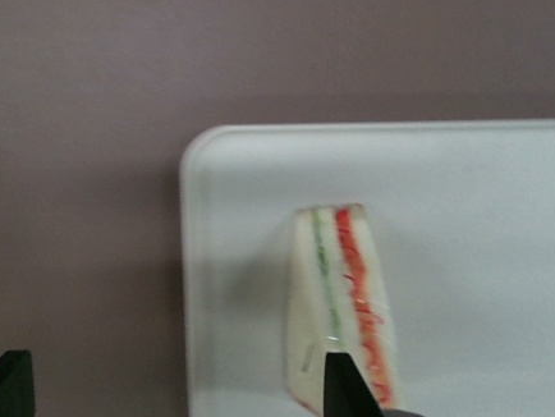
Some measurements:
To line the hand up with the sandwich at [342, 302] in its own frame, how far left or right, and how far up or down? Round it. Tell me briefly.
Move 9 centimetres to the right and 4 centimetres down.
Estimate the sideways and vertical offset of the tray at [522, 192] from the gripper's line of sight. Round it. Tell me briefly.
Translate 24 centimetres to the right and 2 centimetres up.
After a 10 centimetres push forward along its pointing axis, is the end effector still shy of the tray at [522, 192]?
Yes.
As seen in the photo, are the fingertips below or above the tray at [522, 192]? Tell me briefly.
The fingertips appear below the tray at [522, 192] in the photo.
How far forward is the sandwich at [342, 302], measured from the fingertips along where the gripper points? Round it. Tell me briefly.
Approximately 14 centimetres.
